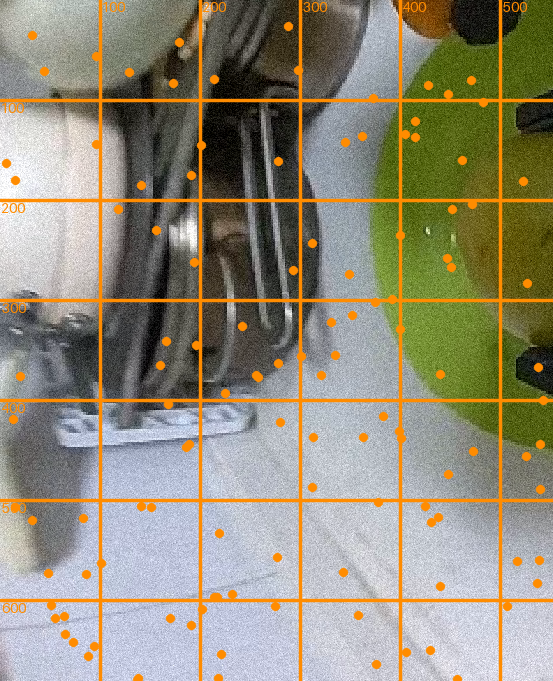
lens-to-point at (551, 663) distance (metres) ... 0.249
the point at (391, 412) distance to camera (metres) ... 0.343
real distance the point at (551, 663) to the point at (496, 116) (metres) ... 0.299
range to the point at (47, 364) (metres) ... 0.419
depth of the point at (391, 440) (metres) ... 0.345
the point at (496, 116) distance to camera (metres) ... 0.254
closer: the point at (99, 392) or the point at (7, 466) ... point at (7, 466)
